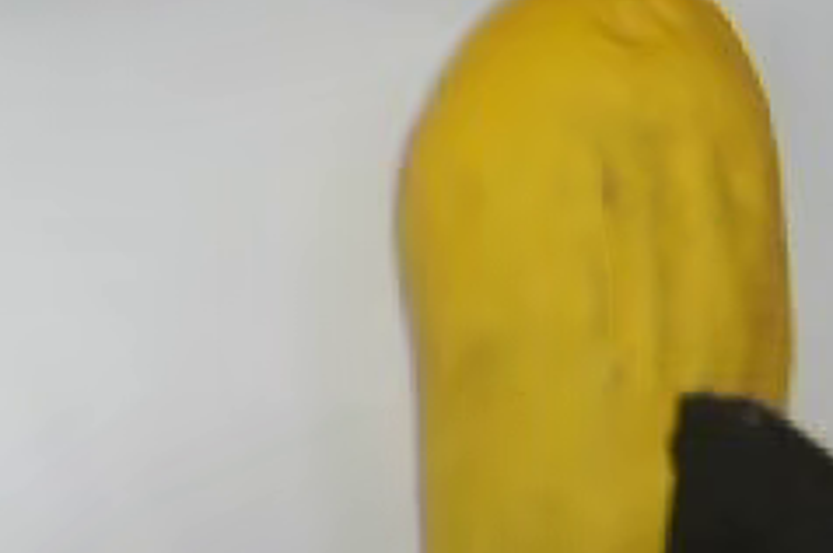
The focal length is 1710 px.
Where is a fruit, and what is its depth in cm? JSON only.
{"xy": [593, 197], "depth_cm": 26.5}
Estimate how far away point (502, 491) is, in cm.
25.8
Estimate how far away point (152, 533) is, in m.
0.30
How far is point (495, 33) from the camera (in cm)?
29.0
